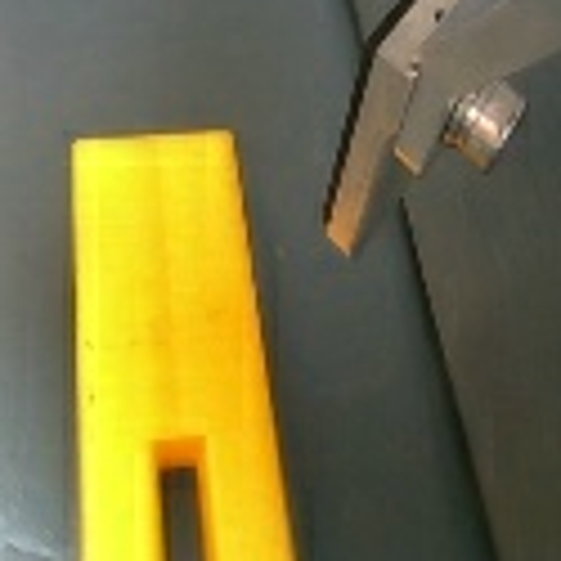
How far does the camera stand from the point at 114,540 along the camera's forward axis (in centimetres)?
17.7

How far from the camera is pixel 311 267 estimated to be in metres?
0.239

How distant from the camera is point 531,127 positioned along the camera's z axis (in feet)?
0.726

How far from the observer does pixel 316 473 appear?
0.704ft

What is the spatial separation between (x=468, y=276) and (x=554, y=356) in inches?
1.18

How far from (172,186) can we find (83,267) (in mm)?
34

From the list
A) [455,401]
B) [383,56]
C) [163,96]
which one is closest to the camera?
[383,56]

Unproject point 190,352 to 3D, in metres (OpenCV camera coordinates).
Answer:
(-0.025, 0.015, 0.198)

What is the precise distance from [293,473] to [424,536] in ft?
0.125

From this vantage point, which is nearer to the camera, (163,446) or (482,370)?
(163,446)

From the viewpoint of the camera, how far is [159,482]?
186 millimetres

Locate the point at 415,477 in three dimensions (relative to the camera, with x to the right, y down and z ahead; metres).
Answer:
(0.038, 0.042, 0.220)

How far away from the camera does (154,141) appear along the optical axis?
0.724 feet

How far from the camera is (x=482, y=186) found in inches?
8.99

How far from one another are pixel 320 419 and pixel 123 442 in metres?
0.063

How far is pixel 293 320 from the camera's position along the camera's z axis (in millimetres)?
230

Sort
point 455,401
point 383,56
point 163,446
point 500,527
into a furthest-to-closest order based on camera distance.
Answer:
point 455,401
point 500,527
point 163,446
point 383,56

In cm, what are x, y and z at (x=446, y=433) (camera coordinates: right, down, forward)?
(4.9, 3.4, 22.7)

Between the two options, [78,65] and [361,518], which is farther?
[78,65]

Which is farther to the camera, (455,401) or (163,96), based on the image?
(163,96)

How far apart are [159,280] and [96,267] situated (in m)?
0.019

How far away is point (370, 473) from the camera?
218 mm

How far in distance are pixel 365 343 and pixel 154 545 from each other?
8.6 cm
